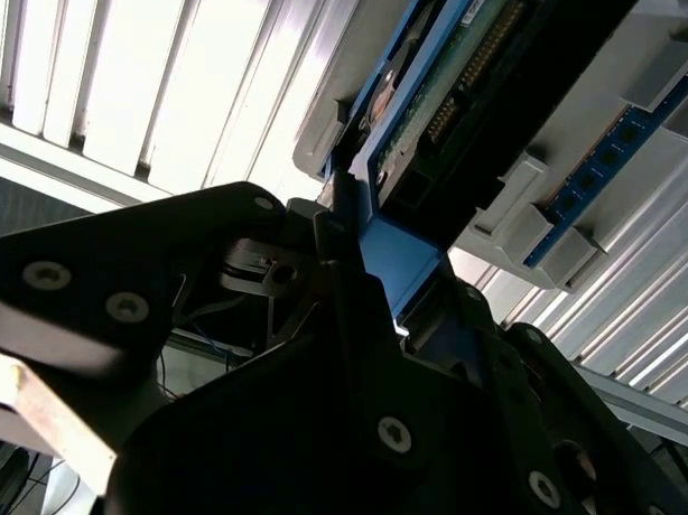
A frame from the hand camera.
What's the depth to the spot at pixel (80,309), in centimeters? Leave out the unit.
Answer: 6.5
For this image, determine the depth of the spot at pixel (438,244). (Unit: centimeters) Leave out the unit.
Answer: 11.8
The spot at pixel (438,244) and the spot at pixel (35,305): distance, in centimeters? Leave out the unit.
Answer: 8.9
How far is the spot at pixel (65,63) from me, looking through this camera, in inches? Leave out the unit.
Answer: 9.4
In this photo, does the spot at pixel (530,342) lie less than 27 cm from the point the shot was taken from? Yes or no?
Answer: yes
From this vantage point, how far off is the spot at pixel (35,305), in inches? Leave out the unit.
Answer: 2.5
